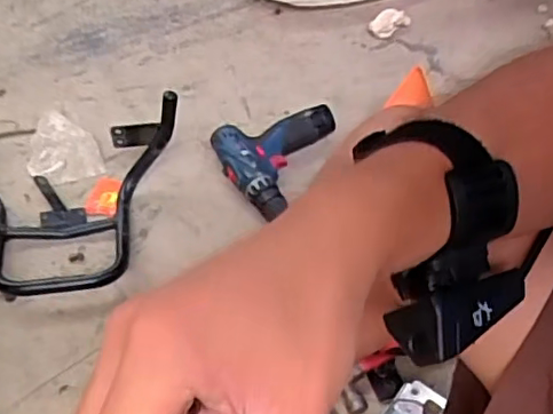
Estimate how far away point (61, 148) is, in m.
0.967
